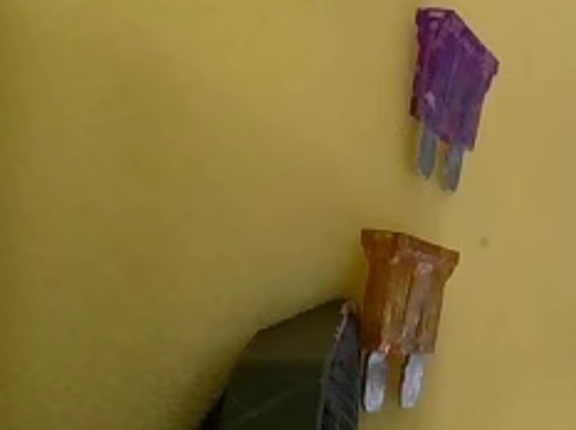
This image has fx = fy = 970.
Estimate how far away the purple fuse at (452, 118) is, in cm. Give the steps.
Real size ≈ 2.3 cm
Endpoints: (448, 189), (459, 14)
Apparent size = √((459 - 448)² + (189 - 14)²) = 175 px
Depth = focal length · real size / apparent size = 970 · 2.3 / 175 = 12.7 cm
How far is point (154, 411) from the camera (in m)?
0.075
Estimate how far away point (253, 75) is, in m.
0.088
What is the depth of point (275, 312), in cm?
9.1
